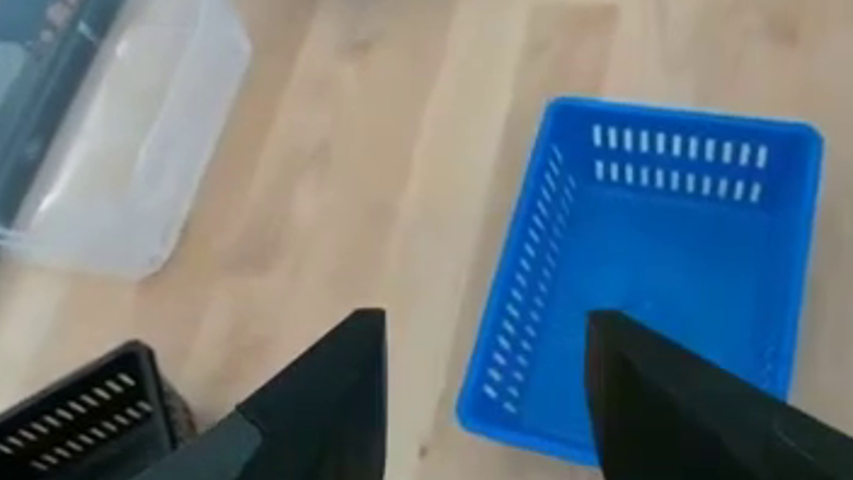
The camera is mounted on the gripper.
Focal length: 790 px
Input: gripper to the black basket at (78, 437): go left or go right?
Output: Should be left.
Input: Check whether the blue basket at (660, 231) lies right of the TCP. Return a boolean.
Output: true
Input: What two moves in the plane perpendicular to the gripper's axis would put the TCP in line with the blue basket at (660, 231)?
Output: Move the gripper 10.2cm to the right and 7.8cm down.
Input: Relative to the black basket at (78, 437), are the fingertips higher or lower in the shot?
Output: The fingertips are higher in the shot.
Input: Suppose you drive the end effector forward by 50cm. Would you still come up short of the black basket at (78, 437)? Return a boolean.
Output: false
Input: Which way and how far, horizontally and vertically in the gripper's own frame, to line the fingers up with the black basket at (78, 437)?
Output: Go 17.5cm to the left and 17.8cm down.
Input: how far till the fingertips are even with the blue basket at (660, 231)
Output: 24.4cm or so.
